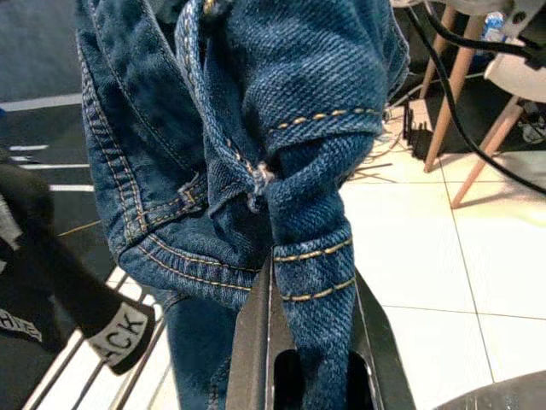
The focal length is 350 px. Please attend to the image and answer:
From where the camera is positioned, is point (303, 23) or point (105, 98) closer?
point (303, 23)

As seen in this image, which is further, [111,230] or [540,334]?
[540,334]

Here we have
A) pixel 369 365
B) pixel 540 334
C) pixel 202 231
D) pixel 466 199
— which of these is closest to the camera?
pixel 369 365

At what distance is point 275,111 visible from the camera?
68mm

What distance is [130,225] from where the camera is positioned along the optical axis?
0.576 feet

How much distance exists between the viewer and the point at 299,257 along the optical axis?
0.065m

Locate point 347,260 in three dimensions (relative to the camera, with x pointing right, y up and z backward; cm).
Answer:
(1.4, -1.1, -6.6)

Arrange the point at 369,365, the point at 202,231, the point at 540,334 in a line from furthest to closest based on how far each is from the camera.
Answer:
1. the point at 540,334
2. the point at 202,231
3. the point at 369,365

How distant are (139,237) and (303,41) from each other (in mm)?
135

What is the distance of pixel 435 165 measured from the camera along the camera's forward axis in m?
1.224

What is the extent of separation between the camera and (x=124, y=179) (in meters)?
0.184

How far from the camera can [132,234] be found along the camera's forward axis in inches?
6.80

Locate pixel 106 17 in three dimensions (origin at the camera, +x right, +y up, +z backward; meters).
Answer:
(-0.078, 0.086, -0.159)

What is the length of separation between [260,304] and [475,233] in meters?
1.092

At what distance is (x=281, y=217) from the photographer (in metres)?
0.066

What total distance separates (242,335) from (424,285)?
953 mm

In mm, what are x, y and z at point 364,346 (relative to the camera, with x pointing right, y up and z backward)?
(17, -27, -64)

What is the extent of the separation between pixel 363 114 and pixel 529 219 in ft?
3.891

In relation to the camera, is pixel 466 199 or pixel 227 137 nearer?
pixel 227 137

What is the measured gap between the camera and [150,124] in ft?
0.567

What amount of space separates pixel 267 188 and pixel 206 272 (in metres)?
0.069

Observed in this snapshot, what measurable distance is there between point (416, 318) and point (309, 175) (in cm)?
91.8

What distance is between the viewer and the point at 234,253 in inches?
4.76
